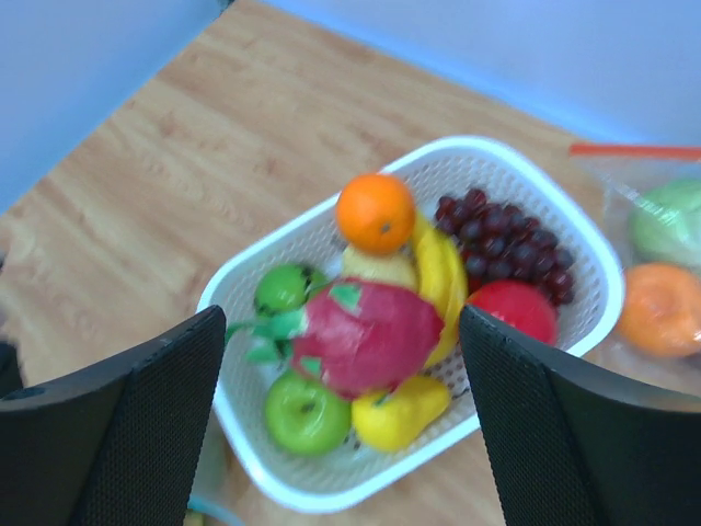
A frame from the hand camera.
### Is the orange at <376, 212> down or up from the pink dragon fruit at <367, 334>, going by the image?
Up

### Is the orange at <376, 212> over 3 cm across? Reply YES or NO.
YES

